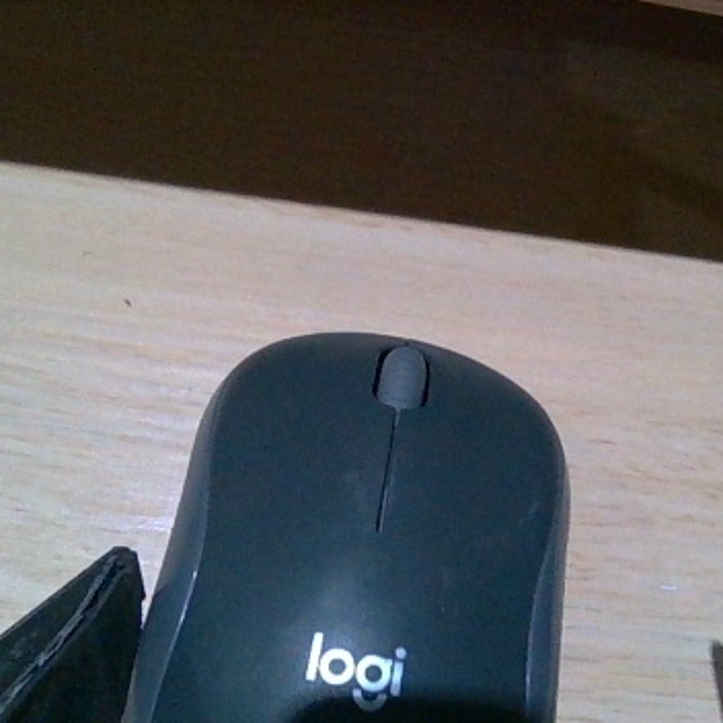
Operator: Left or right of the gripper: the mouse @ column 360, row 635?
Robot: Pretty sure it's left.
